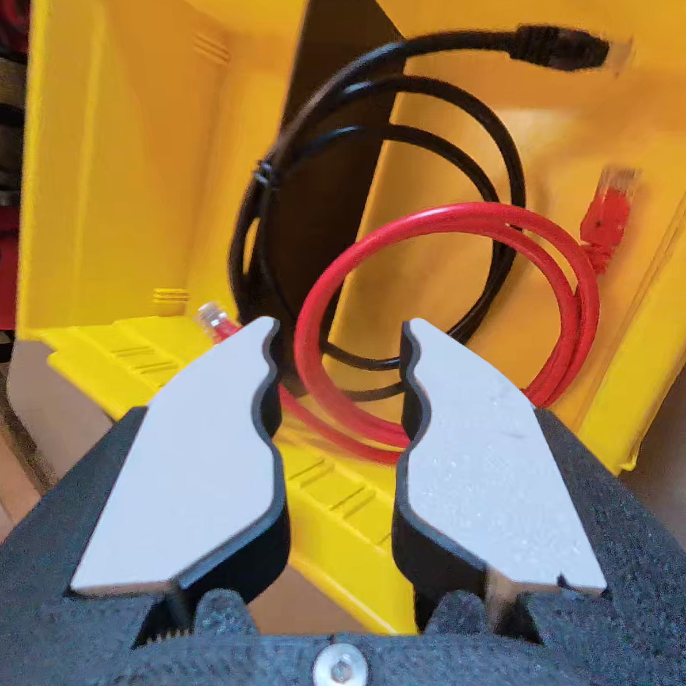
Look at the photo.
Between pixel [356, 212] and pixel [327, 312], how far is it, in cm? About 5.3 centimeters apart.
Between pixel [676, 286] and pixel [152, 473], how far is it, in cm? About 14.8 centimeters apart.
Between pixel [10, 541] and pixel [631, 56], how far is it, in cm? About 22.2 centimeters apart.
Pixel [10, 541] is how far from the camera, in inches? 2.6 inches or so.
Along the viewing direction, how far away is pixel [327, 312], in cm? 24.6 centimeters or so.
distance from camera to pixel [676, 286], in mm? I'd say 137 millimeters.
